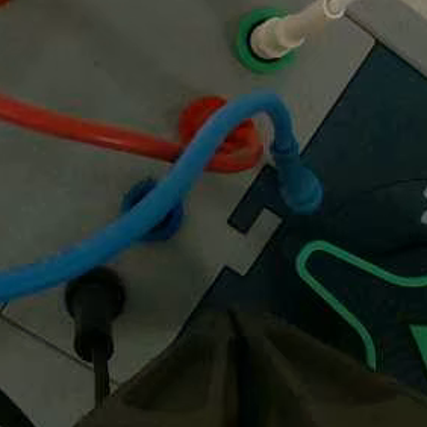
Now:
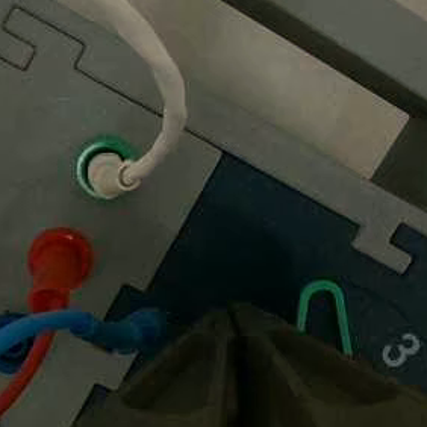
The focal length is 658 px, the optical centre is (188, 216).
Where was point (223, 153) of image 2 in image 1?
[376, 42]
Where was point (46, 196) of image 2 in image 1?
[203, 63]
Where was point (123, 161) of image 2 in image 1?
[287, 31]
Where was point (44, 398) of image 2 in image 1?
[172, 276]
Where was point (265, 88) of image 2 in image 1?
hidden
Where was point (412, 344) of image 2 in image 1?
out of view
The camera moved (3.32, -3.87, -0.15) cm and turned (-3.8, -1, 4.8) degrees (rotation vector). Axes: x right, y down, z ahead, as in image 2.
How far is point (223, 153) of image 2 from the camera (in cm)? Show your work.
Match in image 1: (376, 42)
Lens distortion: small
Corrected for the turn = (376, 42) rotated by (3.8, 1, -4.8) degrees = (375, -23)
Shift in y = -23 - 153 = -176 px
Pixels from centre = -23 - 216 = -239 px
Depth = (focal length × move down - pixels from centre × move ahead) / shift = (658 × (-3.87) - (-239) × (-0.15)) / (-176) = (-2546.46 - 35.85) / (-176) = -2582.31 / (-176) = 14.7 cm
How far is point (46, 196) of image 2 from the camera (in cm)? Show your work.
Match in image 1: (203, 63)
Lens distortion: small
Corrected for the turn = (203, 63) rotated by (3.8, 1, -4.8) degrees = (200, 15)
Shift in y = 15 - 196 = -181 px
Pixels from centre = 15 - 216 = -201 px
Depth = (focal length × move down - pixels from centre × move ahead) / shift = (658 × (-3.87) - (-201) × (-0.15)) / (-181) = (-2546.46 - 30.15) / (-181) = -2576.61 / (-181) = 14.2 cm
